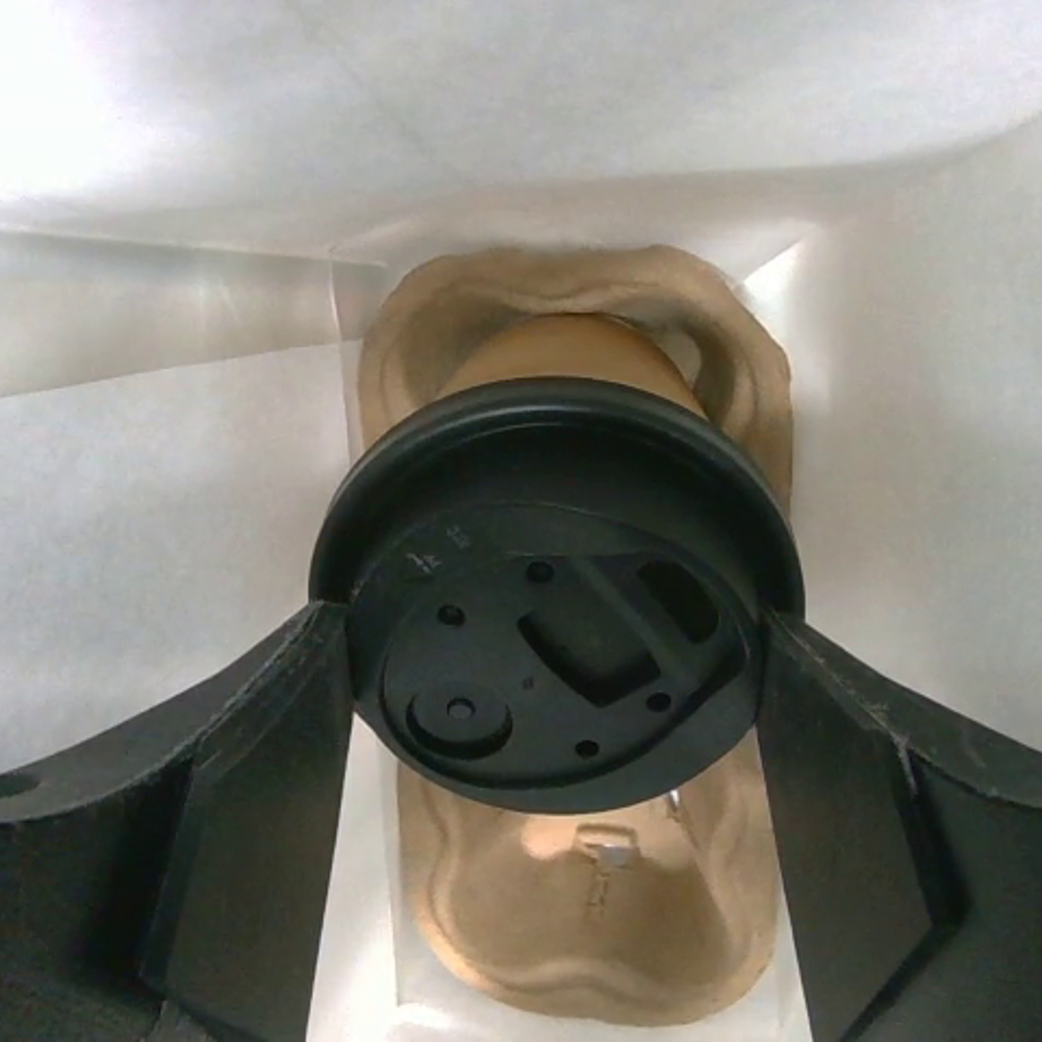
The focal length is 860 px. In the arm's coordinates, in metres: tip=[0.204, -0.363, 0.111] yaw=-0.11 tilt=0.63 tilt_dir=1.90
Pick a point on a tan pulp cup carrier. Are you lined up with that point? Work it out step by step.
Tan pulp cup carrier: at (634, 912)
Going straight down, the gripper lands at: (558, 629)
Gap right in the image ≈ 0.004 m
Gap up in the image ≈ -0.107 m
Image right, in the arm's axes = (cos(yaw), sin(yaw)) = (cos(-0.11), sin(-0.11)) = (0.994, -0.110)
Image up, in the arm's axes = (-sin(yaw), cos(yaw)) = (0.110, 0.994)
Move = gap right × image right + gap up × image up = 0.004 × (0.994, -0.110) + (-0.107) × (0.110, 0.994) = (-0.008, -0.107) m
New position = tip + move = (0.204, -0.363) + (-0.008, -0.107) = (0.196, -0.470) m
Distance to move = √((-0.008)² + (-0.107)²) = 0.107 m
Lined up (within 0.02 m)? 0.107 ≥ 0.02, so no
